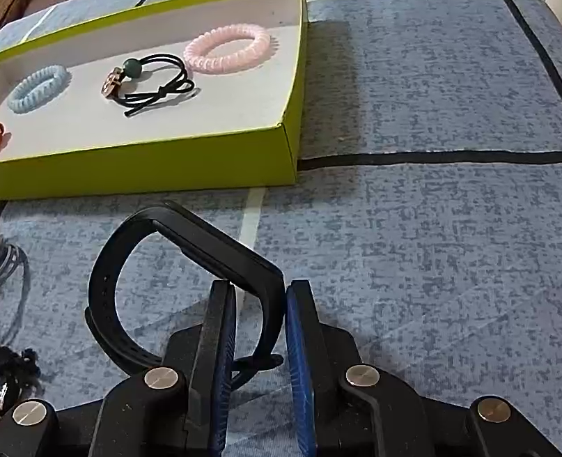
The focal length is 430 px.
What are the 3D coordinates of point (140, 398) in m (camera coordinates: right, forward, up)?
(-0.024, 0.069, -0.031)

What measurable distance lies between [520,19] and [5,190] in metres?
0.33

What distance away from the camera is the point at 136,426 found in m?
0.06

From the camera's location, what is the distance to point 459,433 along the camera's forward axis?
67 mm

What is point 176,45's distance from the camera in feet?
0.90

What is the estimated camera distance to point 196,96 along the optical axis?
0.753 ft

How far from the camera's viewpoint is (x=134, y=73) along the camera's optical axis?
0.25 m

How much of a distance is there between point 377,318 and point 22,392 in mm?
141

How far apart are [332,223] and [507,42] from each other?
0.16 m

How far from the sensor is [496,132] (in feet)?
0.57

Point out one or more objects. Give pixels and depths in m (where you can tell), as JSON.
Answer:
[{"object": "green-walled box", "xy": [120, 173], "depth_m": 0.180}, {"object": "pink coil tie", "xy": [228, 49]}, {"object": "black wristband", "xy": [155, 270], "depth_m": 0.169}]

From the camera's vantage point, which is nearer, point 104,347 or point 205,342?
point 205,342

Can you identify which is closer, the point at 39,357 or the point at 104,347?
the point at 104,347

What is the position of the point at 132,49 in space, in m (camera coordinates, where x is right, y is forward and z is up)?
(-0.109, 0.283, 0.130)

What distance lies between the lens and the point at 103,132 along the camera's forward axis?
0.23 m

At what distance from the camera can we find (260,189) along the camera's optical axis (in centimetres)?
18.3

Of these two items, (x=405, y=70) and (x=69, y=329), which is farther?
(x=405, y=70)

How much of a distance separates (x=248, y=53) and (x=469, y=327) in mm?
190
